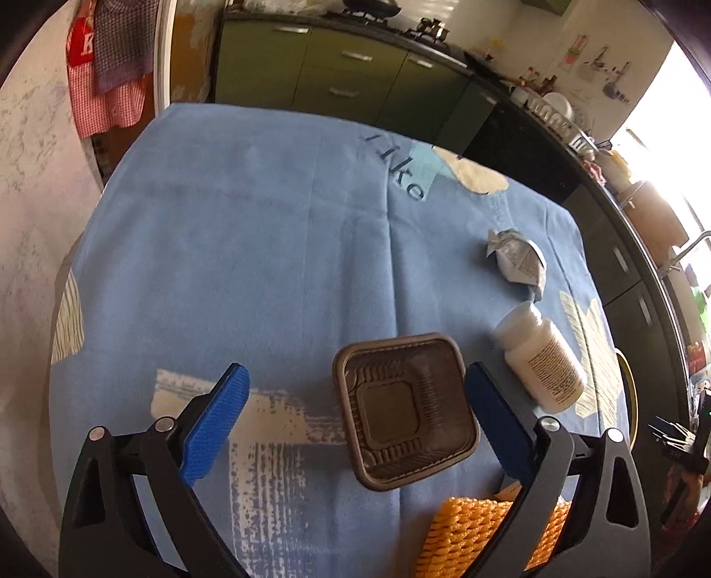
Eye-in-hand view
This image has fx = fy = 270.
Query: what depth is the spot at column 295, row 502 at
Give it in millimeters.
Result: 102 mm.
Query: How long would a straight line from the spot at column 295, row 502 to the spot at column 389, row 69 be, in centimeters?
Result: 150.3 cm.
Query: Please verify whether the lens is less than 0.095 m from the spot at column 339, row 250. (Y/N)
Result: N.
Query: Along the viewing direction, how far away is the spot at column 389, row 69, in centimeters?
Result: 99.4 cm.
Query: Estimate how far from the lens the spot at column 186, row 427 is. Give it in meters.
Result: 0.065 m.
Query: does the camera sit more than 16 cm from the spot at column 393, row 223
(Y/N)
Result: Y.
